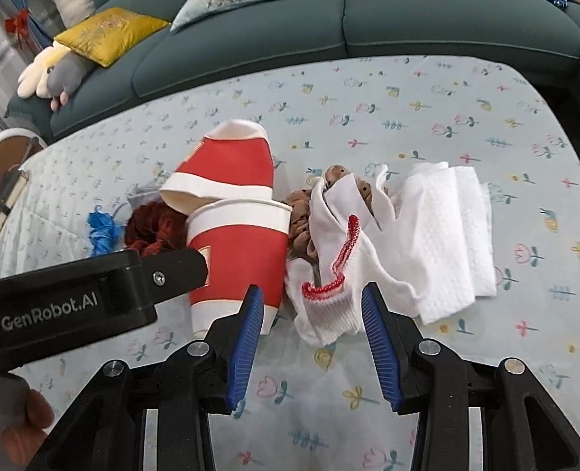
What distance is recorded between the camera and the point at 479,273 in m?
0.15

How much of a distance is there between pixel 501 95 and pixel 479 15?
0.48 metres

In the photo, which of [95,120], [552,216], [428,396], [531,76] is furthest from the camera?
[95,120]

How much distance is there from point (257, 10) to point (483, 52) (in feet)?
2.03

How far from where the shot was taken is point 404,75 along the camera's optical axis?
0.27m

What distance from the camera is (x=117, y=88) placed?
0.82 meters

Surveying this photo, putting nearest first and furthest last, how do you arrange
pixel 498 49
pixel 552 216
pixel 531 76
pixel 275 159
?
1. pixel 552 216
2. pixel 275 159
3. pixel 498 49
4. pixel 531 76

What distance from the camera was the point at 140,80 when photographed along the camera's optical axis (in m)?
0.78

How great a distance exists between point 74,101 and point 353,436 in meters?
1.39

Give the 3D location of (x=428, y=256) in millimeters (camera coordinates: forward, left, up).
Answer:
(156, -79, -13)

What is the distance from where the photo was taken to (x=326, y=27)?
1.914 ft

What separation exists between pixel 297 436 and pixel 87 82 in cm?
136.0

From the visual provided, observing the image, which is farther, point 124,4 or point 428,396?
point 124,4

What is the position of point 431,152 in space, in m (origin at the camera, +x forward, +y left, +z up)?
(0.213, -0.115, 0.067)

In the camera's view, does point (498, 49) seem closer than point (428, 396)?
No

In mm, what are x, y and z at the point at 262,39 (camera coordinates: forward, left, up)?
(631, 80, 498)

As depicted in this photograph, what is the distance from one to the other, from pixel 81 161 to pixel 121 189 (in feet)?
0.66

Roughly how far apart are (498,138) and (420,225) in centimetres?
13.4

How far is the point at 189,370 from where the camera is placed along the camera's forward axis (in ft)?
0.24

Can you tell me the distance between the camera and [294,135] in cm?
27.0

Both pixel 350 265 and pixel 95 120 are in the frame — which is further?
pixel 95 120

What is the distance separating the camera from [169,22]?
103.6cm

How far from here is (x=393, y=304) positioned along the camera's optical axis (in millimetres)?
158
